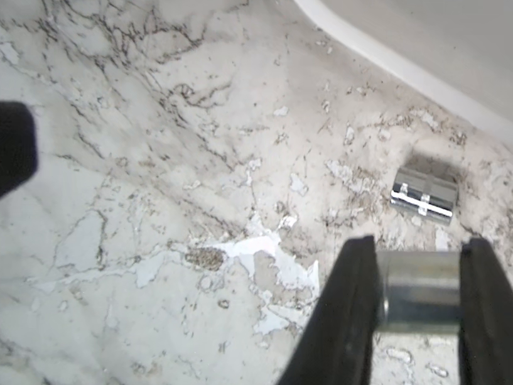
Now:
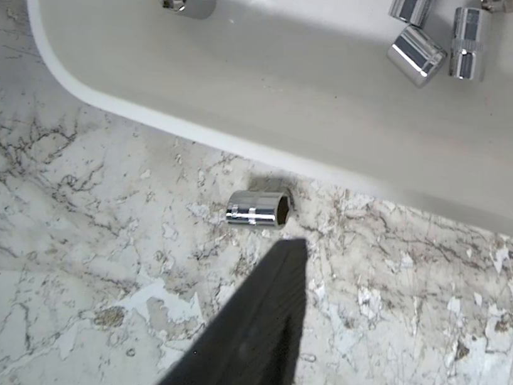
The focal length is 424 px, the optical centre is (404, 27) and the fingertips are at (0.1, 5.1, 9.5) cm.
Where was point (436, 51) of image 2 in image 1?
out of view
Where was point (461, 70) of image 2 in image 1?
out of view
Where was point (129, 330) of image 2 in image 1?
[227, 278]
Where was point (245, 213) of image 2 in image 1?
[416, 198]
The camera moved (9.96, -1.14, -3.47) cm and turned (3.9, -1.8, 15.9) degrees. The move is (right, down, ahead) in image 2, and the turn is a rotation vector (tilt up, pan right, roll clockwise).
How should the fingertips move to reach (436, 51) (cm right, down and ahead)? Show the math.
Match in image 1: out of view, so can't triangulate
Estimated depth ≈ 18.3 cm
Right of the camera = (x - centre x) * depth / focal length = (436 - 404) * 18.3 / 424 = 1.4 cm
Down from the camera = (y - centre y) * depth / focal length = (51 - 27) * 18.3 / 424 = 1.0 cm
Offset = (right, down, depth) - fingertips = (1.4, 1.0, 18.3) - (0.1, 5.1, 9.5) = (1.3, -4.1, 8.8) cm
Would the fingertips close on that exact spot? no
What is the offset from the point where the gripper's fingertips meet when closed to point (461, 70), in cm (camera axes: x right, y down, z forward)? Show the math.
Match in image 1: out of view, so can't triangulate
Estimated depth ≈ 18.2 cm
Right of the camera ≈ 2.4 cm
Down from the camera ≈ 1.7 cm
Offset = (right, down, depth) - fingertips = (2.4, 1.7, 18.2) - (0.1, 5.1, 9.5) = (2.3, -3.4, 8.7) cm
Would the fingertips close on that exact spot? no
